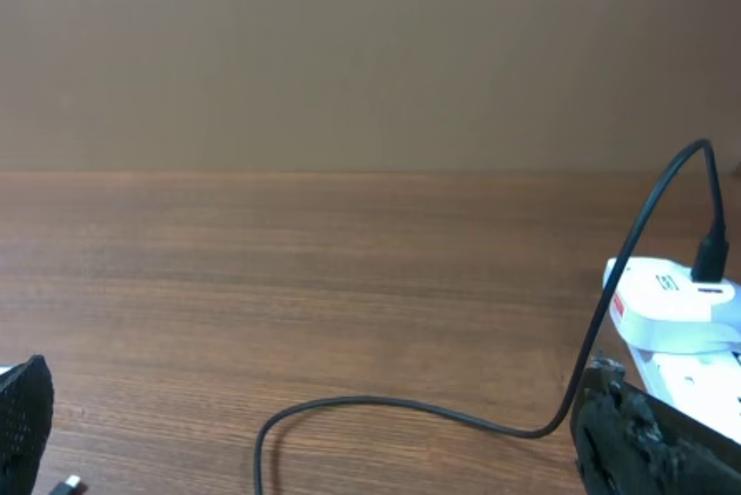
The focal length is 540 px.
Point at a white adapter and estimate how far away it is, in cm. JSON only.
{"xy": [676, 314], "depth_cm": 30.0}
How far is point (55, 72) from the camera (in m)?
0.659
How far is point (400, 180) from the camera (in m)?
0.610
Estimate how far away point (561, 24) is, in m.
0.537
